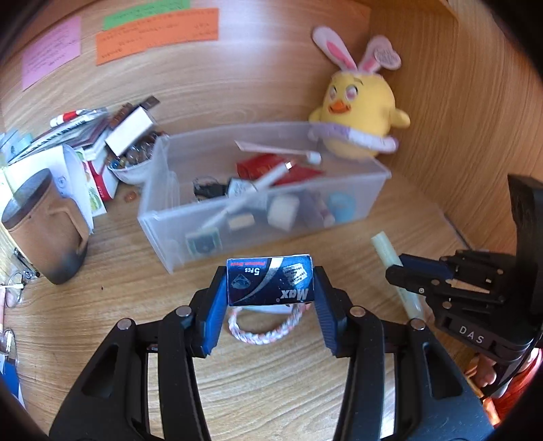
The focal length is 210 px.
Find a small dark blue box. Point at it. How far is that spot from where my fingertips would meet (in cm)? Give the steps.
Where the fingertips would meet: at (270, 273), depth ≈ 13.1 cm
Small dark blue box: at (257, 281), depth ≈ 11.0 cm
Forward = object depth - fingertip depth = 11.0 - 13.1 = -2.1 cm
Right of the fingertips ≈ -0.7 cm
Down from the fingertips ≈ -0.1 cm
Straight-line distance = √(forward² + right² + down²) = √((-2.1)² + (-0.7)² + (-0.1)²) = 2.2 cm
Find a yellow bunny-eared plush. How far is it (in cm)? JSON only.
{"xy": [359, 101], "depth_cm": 28.0}
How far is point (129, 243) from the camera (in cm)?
20.9
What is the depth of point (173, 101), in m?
0.285
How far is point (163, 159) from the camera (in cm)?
24.7
